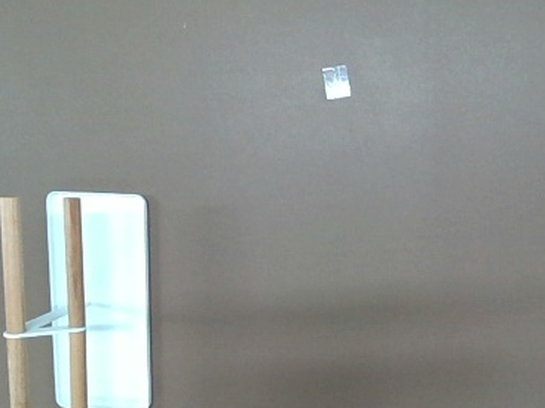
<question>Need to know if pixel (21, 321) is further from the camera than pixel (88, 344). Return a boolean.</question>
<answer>False</answer>
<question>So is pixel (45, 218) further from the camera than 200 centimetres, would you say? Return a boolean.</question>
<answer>False</answer>
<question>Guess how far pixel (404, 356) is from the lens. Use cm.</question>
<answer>58.9</answer>
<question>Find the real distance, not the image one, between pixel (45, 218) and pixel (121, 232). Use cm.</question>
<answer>8.6</answer>
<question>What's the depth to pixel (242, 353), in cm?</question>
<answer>61.6</answer>
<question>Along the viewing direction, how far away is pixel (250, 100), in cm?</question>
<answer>60.1</answer>
